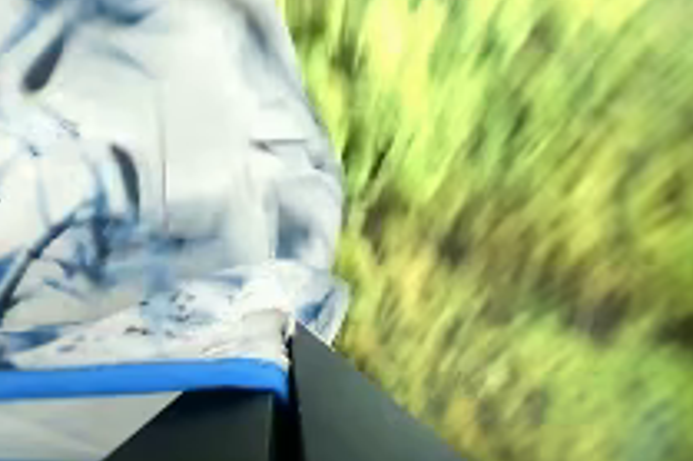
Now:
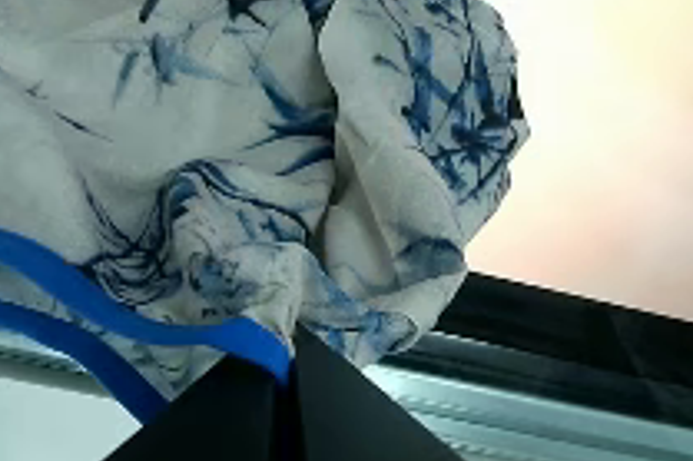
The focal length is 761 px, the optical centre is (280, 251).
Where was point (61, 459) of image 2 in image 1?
out of view
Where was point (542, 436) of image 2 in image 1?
out of view
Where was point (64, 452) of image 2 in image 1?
out of view
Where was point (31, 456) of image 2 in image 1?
out of view
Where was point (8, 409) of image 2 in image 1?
out of view
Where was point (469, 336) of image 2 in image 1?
out of view
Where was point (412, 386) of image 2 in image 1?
out of view
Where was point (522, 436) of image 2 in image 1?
out of view
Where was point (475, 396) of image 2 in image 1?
out of view
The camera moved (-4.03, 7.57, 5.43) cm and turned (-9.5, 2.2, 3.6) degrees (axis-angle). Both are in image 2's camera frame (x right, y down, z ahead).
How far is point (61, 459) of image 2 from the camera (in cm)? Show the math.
Same point in image 1: out of view, so can't triangulate
Depth: about 41.5 cm
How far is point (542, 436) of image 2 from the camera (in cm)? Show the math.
Same point in image 1: out of view, so can't triangulate
Depth: about 41.0 cm
